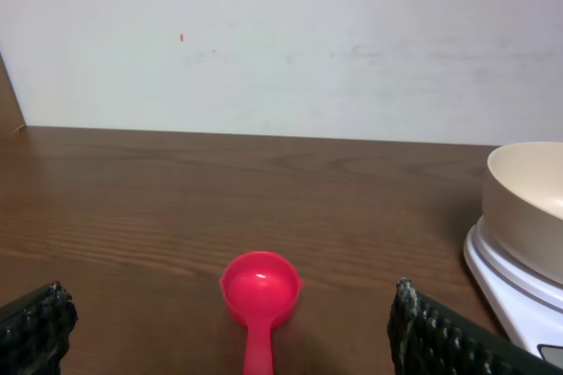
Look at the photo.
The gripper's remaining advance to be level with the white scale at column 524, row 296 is 13.1 cm.
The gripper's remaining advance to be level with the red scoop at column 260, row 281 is 16.1 cm.
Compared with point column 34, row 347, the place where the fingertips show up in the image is higher.
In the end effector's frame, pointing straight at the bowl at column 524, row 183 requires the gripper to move down.
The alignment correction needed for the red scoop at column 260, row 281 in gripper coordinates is 2.3 cm right and 13.3 cm down.
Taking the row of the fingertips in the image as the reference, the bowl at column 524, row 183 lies above it.
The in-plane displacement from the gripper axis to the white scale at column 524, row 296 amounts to 23.1 cm right and 12.2 cm down.
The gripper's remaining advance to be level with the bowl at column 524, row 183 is 22.8 cm.
